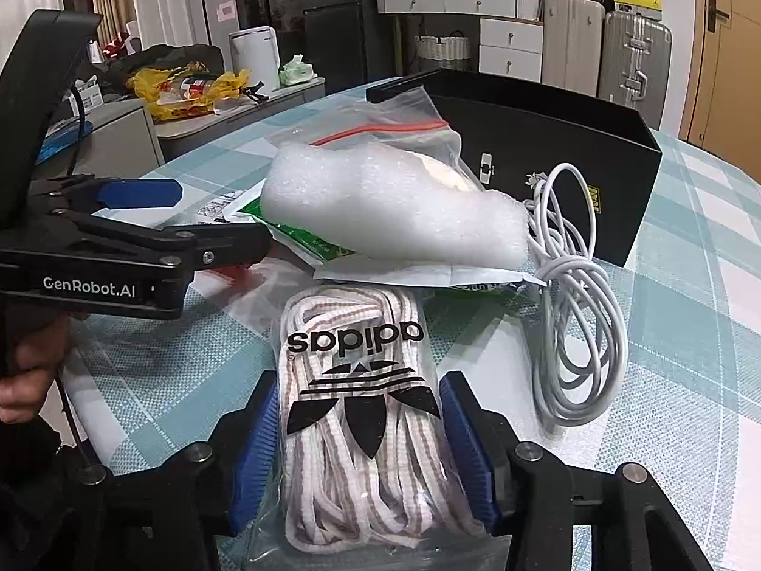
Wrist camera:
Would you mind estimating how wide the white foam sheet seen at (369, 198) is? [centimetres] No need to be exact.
4 centimetres
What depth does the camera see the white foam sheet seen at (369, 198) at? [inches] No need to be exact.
4 inches
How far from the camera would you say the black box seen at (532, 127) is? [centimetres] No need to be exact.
16 centimetres
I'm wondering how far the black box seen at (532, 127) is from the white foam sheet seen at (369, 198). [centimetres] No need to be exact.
11 centimetres
